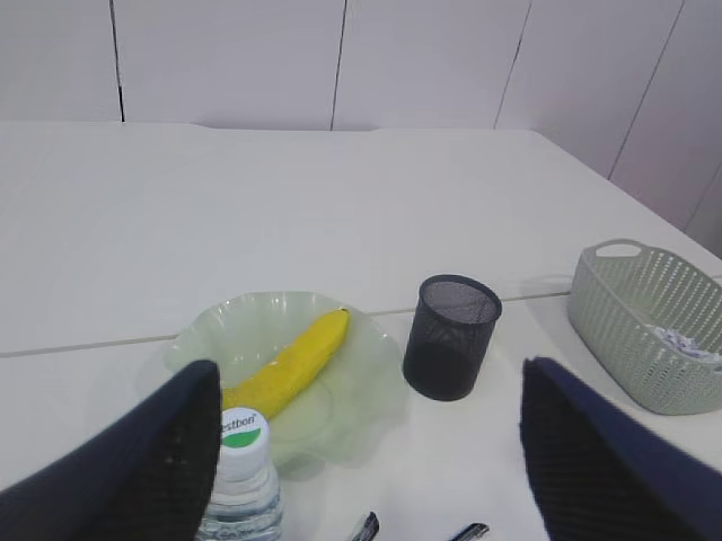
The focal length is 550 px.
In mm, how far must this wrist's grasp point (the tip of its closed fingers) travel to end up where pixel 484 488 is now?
425

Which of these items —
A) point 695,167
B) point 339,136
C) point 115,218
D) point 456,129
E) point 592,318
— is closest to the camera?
point 592,318

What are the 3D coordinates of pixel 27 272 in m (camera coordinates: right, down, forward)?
(-0.389, 0.024, 0.652)

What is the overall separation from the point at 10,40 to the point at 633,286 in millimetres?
1020

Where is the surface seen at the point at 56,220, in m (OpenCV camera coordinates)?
(-0.407, -0.042, 0.747)

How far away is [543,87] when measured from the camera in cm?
126.5

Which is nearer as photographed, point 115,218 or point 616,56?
point 115,218

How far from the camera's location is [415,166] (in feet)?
3.490

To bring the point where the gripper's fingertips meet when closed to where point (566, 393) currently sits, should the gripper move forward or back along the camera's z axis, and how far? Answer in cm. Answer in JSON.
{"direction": "back", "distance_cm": 2.1}

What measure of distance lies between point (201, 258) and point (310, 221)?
183mm

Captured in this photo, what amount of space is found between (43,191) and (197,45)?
377 millimetres

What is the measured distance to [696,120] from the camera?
146.8 cm

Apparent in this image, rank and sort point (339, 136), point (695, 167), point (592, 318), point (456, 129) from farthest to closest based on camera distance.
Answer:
point (695, 167) → point (456, 129) → point (339, 136) → point (592, 318)

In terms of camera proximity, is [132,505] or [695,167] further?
[695,167]

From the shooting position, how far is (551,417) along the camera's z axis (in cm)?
10.2

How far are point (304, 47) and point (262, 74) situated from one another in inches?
3.71

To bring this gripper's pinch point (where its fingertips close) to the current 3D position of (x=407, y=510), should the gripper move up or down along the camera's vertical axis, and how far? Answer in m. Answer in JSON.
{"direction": "down", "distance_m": 0.183}

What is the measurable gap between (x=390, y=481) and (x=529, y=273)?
1.377 feet

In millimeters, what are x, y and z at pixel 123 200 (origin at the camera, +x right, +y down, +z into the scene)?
(-347, -75, 814)

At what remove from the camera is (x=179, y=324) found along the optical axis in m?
0.614

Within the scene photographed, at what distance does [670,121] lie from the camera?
1.443m

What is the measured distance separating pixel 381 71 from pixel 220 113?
0.333 m

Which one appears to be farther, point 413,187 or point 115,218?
point 413,187

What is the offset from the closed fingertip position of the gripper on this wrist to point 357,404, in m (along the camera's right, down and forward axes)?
(-0.007, 0.118, 0.424)

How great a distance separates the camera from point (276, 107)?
111.1 cm

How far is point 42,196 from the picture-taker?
2.590 ft

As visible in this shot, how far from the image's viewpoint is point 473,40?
1145mm
